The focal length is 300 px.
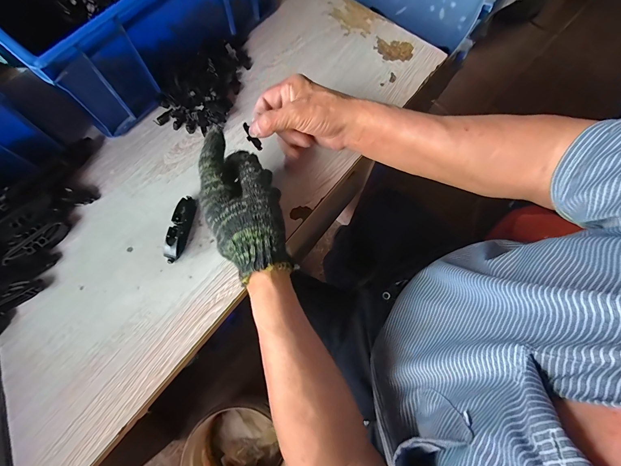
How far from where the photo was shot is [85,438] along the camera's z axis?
0.308 m

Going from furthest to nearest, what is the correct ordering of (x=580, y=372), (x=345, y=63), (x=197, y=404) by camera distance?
(x=197, y=404), (x=345, y=63), (x=580, y=372)

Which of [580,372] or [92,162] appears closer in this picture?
[580,372]

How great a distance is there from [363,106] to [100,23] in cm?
28.5

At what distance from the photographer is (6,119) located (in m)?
0.318

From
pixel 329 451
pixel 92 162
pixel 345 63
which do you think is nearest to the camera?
pixel 329 451

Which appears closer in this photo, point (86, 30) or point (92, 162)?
point (86, 30)

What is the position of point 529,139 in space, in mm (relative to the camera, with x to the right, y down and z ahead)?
(218, -93, 301)

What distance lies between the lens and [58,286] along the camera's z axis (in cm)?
35.0

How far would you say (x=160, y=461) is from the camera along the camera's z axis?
93.2cm

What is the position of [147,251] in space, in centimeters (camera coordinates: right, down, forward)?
(-19.8, 2.2, 36.7)

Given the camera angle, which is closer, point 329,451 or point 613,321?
point 613,321

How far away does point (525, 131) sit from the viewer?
0.303m

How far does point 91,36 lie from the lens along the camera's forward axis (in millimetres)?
310

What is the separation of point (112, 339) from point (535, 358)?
1.315ft

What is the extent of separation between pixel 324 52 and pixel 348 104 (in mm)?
188

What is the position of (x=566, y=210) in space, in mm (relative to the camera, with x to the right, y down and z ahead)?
(245, -21, 289)

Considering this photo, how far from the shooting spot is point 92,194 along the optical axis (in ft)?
1.248

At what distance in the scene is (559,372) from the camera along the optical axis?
19.6cm

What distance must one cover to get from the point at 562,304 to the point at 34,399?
48.7cm

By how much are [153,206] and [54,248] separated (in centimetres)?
12.0

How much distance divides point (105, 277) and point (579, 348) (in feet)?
1.460

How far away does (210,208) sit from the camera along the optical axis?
30.0 cm
